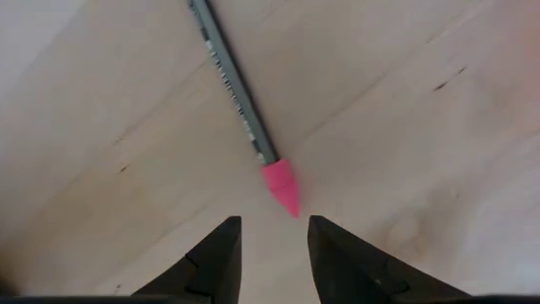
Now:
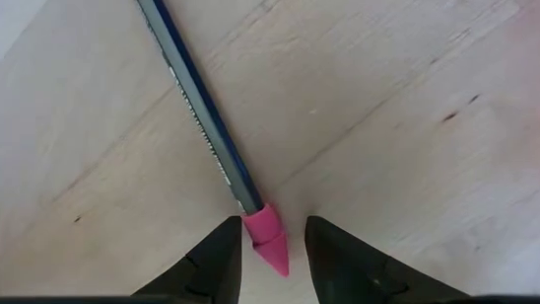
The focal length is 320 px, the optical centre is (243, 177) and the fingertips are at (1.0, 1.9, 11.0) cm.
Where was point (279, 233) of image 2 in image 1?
[291, 182]
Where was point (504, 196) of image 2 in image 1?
[476, 155]
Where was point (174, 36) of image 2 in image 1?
[213, 12]
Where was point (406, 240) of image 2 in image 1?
[398, 191]
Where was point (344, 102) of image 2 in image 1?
[350, 75]
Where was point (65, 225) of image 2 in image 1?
[113, 173]
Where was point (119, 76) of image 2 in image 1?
[167, 46]
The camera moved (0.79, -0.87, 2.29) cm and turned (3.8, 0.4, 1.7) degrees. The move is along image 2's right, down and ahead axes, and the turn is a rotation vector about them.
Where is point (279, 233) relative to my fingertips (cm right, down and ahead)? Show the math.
Same point in image 1: (291, 182)
Lens distortion: small
Corrected for the turn = (291, 182) rotated by (-3.8, -0.4, -1.7) degrees = (289, 202)
Shift in y = 202 − 233 = -31 px
Pixels from centre = 202 − 177 = 25 px
Depth = (focal length × move down − pixels from centre × move ahead) / shift = (320 × (-0.87) − 25 × 2.29) / (-31) = (-278.4 − 57.25) / (-31) = -335.65 / (-31) = 10.8 cm
Right of the camera = (x − centre x) × depth / focal length = (279 − 243) × 10.8 / 320 = 1.2 cm
Down from the camera = (y − centre y) × depth / focal length = (233 − 177) × 10.8 / 320 = 1.9 cm
Offset = (right, down, depth) − fingertips = (1.2, 1.9, 10.8) − (1.0, 1.9, 11.0) = (0.2, 0.0, -0.2) cm
Would closing now pinch that exact spot? yes
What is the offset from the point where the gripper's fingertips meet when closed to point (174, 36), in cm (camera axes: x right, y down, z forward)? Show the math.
Same point in image 1: (213, 12)
Lens distortion: small
Corrected for the turn = (213, 12) rotated by (-3.8, -0.4, -1.7) degrees = (207, 39)
Shift in x = 207 − 174 = 33 px
Pixels from centre = 207 − 243 = -36 px
Depth = (focal length × move right − pixels from centre × move ahead) / shift = (320 × 0.79 − (-36) × 2.29) / 33 = (252.8 − (-82.44)) / 33 = 335.24 / 33 = 10.2 cm
Right of the camera = (x − centre x) × depth / focal length = (174 − 243) × 10.2 / 320 = -2.2 cm
Down from the camera = (y − centre y) × depth / focal length = (36 − 177) × 10.2 / 320 = -4.5 cm
Offset = (right, down, depth) − fingertips = (-2.2, -4.5, 10.2) − (1.0, 1.9, 11.0) = (-3.2, -6.4, -0.8) cm
Would closing now pinch that exact spot? no
